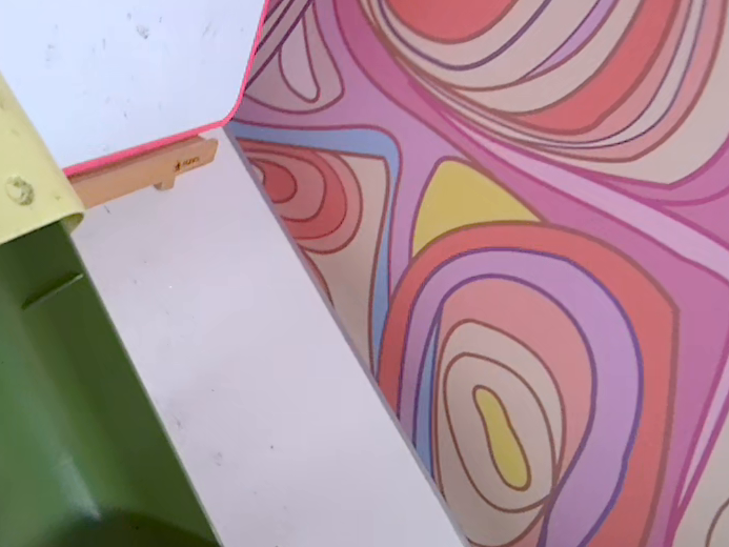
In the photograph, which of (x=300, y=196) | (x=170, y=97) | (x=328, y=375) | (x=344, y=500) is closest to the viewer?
(x=170, y=97)

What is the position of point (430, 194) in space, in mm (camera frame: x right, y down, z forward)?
(53, -70, 715)

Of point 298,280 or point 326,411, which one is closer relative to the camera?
point 326,411

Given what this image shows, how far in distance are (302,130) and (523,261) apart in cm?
24.5

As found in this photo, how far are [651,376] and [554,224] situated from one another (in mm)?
133

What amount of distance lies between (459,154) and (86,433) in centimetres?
50.9

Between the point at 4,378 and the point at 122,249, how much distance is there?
0.984 ft

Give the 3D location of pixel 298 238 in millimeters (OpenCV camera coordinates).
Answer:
(-77, -36, 793)

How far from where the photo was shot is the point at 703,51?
606 mm

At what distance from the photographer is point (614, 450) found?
2.263ft

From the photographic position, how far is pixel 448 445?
76.0cm

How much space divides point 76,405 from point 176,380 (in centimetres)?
26.5

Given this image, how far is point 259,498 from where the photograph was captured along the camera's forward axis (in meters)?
0.514

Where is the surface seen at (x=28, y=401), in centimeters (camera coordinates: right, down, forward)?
(-12.0, 4.4, 23.5)

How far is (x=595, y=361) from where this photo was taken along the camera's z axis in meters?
0.682

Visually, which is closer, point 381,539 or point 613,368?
point 381,539

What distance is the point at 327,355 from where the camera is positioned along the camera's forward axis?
0.662 metres

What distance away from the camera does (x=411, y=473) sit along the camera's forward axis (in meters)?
0.673

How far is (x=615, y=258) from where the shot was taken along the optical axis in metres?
0.659

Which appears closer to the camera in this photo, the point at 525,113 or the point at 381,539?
the point at 381,539

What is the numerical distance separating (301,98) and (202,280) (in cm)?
26.1

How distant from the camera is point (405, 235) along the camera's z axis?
73.3 cm

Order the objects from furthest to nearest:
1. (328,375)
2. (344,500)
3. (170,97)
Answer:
(328,375) > (344,500) > (170,97)
